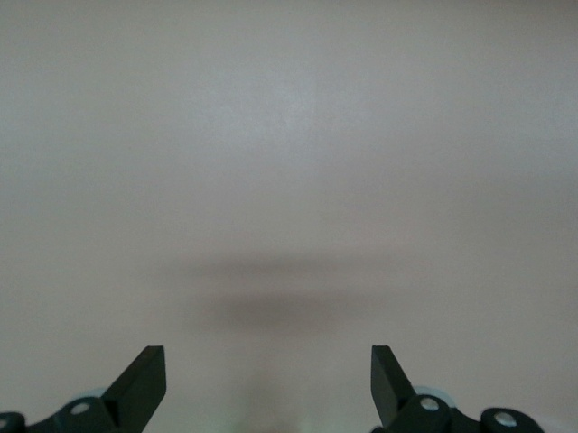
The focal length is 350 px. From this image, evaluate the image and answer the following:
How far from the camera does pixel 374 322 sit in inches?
24.15

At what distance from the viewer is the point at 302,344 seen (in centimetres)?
61.9

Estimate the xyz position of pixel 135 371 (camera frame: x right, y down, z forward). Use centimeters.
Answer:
(-5.8, 5.6, 12.8)

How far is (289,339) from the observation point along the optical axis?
0.617 metres

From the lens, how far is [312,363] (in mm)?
624

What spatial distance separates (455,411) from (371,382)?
4.8cm

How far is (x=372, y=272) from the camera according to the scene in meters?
0.602

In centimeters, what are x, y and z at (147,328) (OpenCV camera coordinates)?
(-25.0, 18.8, 60.3)

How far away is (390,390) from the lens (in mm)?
118

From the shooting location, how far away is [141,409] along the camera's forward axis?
12.7cm

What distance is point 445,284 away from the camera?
60.7cm

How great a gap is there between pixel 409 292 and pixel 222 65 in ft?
1.601

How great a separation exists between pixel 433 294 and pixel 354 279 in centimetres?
14.3

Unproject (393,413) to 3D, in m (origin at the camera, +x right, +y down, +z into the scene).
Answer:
(0.033, 0.063, 0.114)

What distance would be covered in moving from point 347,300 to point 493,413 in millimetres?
516

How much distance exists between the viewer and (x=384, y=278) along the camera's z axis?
23.75 inches
